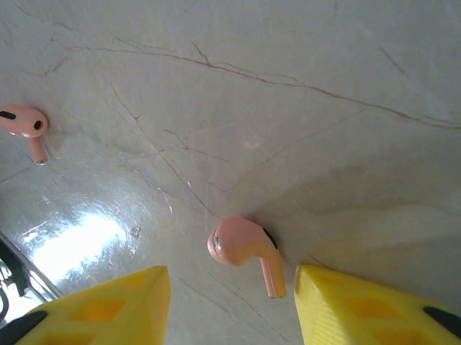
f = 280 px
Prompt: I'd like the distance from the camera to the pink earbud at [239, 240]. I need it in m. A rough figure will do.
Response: 0.09 m

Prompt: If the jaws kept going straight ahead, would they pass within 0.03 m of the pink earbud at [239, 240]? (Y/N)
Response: Y

